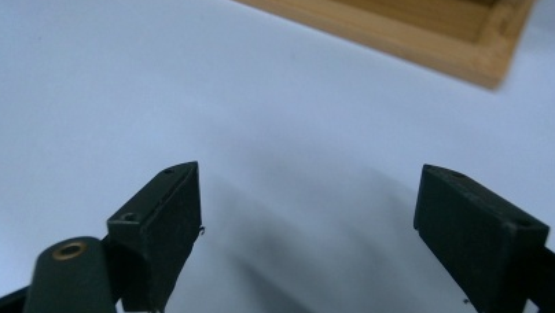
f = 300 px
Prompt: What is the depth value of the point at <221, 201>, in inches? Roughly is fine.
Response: About 5 inches.

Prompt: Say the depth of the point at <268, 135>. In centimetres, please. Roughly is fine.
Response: About 16 centimetres.

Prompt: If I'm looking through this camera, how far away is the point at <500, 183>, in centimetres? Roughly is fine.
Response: About 13 centimetres.

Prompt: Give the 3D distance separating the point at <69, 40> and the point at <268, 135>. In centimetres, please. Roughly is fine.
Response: About 17 centimetres.

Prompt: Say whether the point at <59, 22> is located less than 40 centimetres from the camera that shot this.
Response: Yes.

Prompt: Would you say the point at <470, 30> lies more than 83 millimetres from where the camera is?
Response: Yes.

